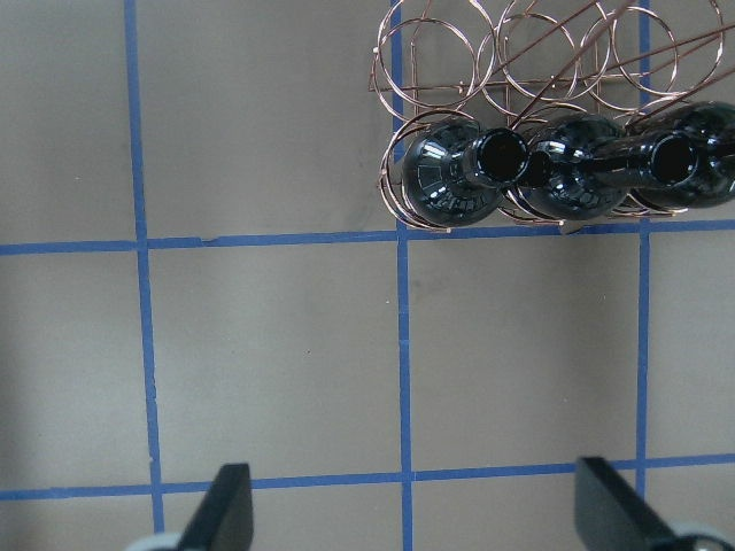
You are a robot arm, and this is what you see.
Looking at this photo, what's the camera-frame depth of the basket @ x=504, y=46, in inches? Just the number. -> 19.5
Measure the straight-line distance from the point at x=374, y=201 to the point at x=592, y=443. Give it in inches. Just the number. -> 12.9
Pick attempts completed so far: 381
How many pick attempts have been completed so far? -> So far, 381 pick attempts have been completed.
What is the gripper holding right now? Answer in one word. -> Nothing
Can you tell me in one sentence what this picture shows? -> A copper-coloured wire rack with dark glass bottles in it sits on a grey surface marked with a grid of blue lines, with the dark gripper fingertips at the bottom edge.
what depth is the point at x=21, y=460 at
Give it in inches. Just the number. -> 20.1
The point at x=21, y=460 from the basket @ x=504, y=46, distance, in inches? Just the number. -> 24.0
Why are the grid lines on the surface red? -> They aren't red; they're blue.
